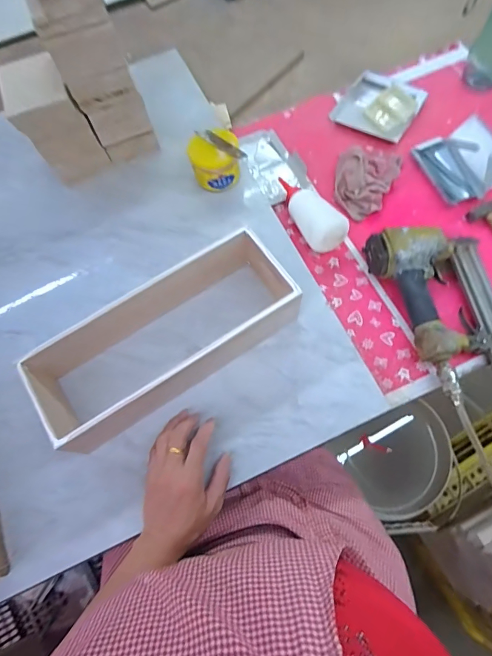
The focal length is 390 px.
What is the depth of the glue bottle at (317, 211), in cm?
61.6
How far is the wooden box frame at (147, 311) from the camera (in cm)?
51.3
